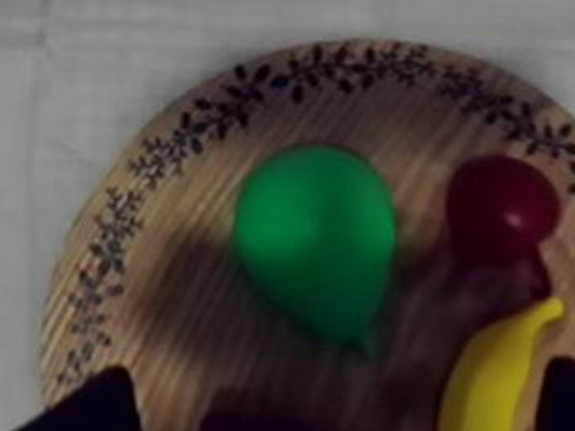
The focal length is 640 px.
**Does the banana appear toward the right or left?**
Right

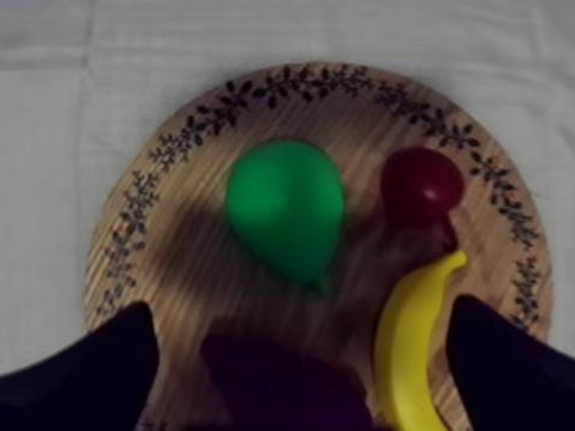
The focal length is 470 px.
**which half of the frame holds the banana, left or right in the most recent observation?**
Right

